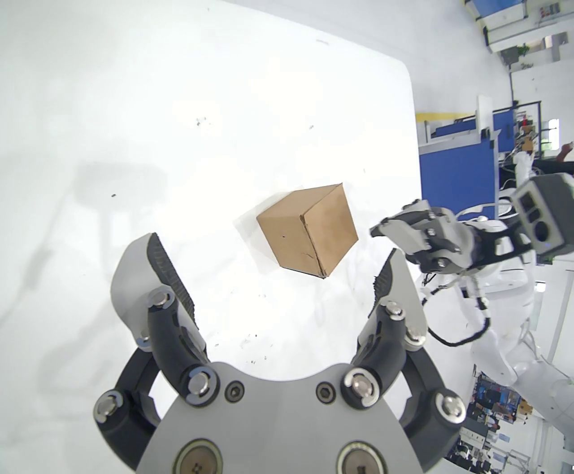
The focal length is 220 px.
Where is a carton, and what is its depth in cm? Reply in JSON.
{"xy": [308, 233], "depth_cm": 22.3}
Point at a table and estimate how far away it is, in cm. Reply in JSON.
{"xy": [133, 112], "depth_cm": 18.6}
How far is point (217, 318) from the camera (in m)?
0.25
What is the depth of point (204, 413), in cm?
5.3
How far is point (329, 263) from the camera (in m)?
0.25
